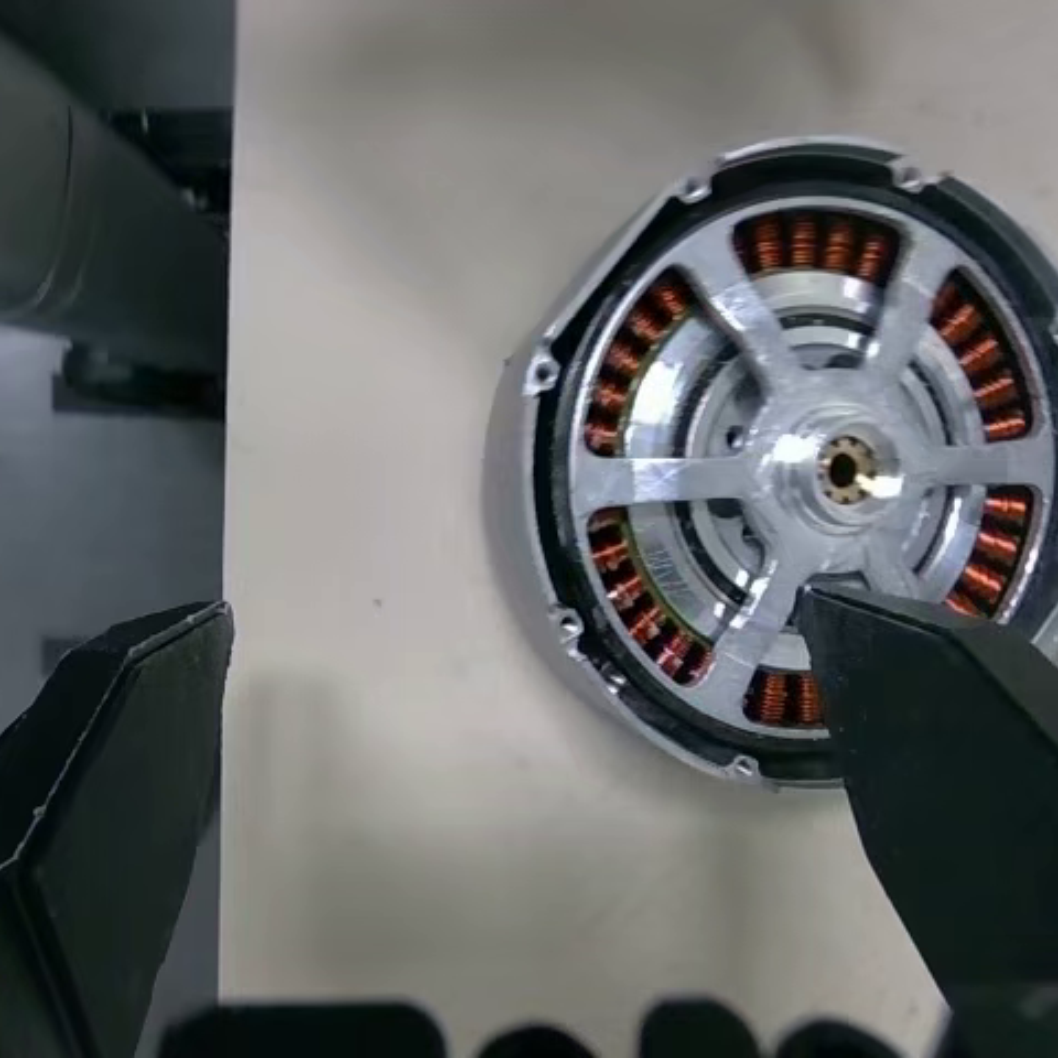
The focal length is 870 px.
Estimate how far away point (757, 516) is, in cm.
13.9
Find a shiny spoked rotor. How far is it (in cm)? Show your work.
Location: (801, 384)
Edge pixels: (557, 626), (1052, 273)
Size in pixels = √((1052 − 557)² + (626 − 273)²) = 608 px
Real size ≈ 10.0 cm
Depth = focal length × real size ÷ size in pixels = 870 × 10.0 ÷ 608 = 14.3 cm
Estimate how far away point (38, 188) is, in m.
0.297
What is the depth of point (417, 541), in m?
0.152
